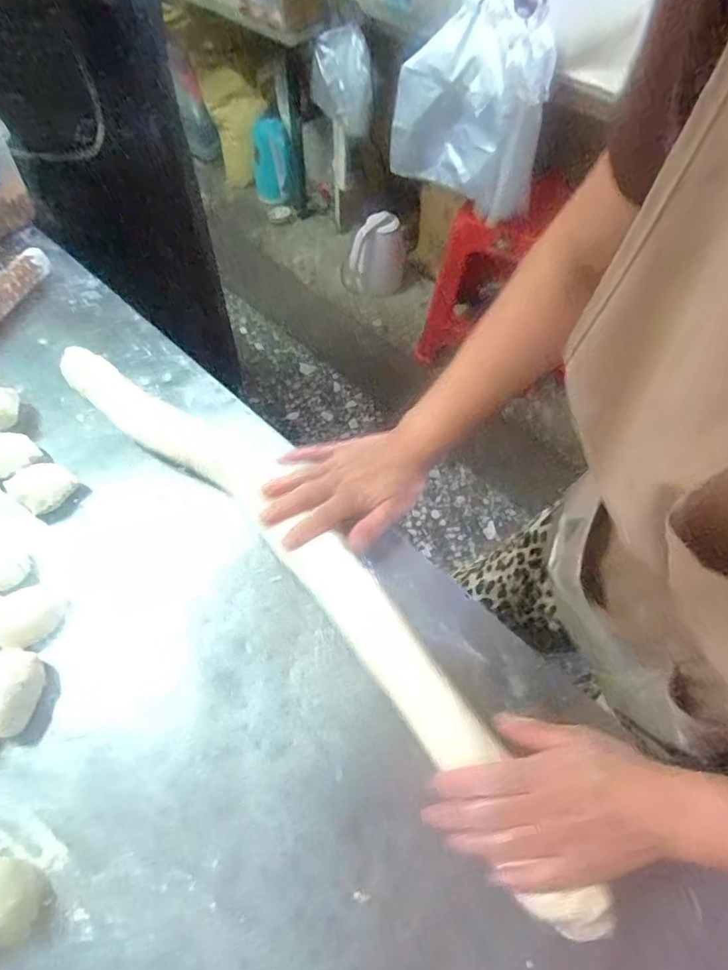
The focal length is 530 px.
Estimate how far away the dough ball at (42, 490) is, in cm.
53.6
